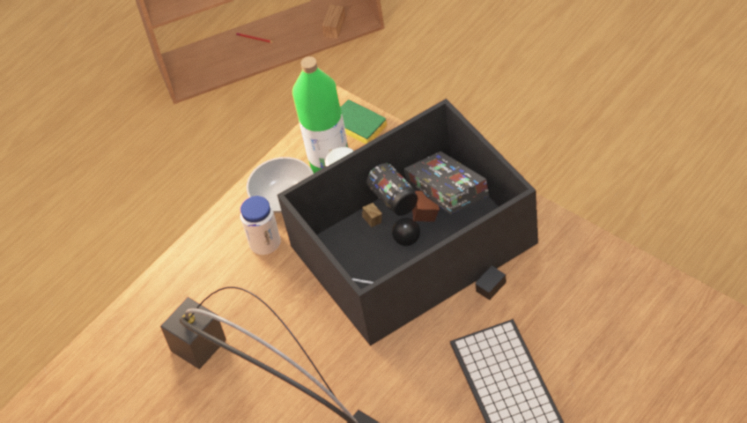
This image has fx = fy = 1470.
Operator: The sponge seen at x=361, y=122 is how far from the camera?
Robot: 3.14 m
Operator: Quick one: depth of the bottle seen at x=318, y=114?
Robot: 2.92 m
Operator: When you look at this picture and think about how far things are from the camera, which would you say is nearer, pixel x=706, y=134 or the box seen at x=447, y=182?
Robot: the box seen at x=447, y=182
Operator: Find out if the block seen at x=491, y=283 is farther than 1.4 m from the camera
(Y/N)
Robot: Y
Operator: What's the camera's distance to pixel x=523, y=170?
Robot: 4.00 m
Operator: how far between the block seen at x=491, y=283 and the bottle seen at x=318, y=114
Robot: 0.48 m
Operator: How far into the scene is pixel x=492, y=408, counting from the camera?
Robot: 2.68 m
